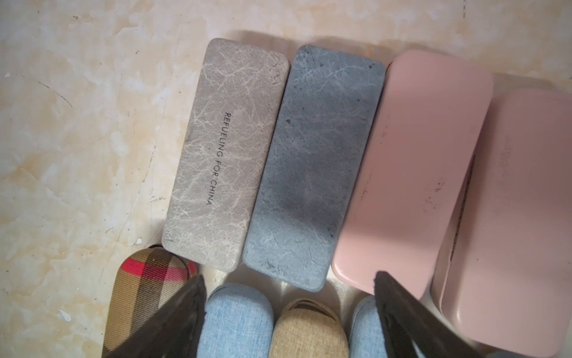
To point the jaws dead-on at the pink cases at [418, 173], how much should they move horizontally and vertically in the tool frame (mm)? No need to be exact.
Right by 95 millimetres, up by 25 millimetres

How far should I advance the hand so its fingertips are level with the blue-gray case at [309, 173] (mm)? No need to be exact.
73 millimetres

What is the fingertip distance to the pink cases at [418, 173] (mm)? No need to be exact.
120 millimetres

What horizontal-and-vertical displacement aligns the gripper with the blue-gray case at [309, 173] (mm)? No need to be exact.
Right by 16 millimetres, up by 23 millimetres

